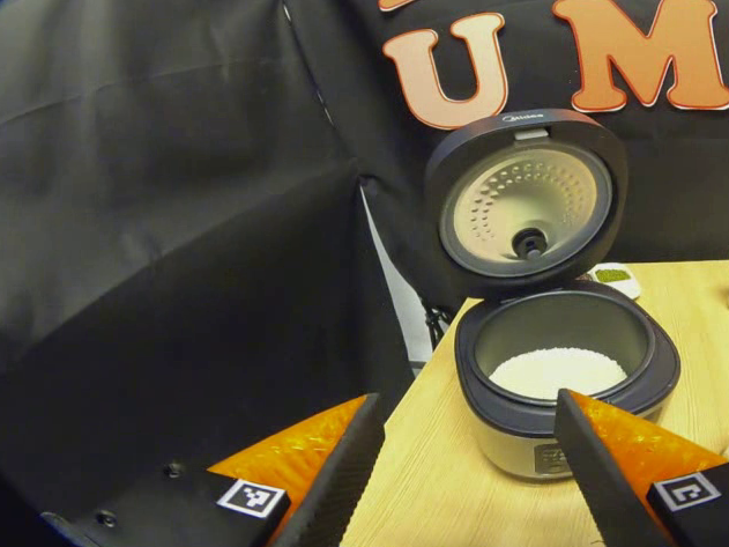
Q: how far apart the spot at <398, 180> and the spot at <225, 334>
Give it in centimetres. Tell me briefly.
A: Close to 68.2 cm.
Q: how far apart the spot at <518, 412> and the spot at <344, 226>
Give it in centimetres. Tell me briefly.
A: Close to 84.6 cm.
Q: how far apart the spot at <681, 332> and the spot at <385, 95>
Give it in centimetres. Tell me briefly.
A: Close to 95.4 cm.
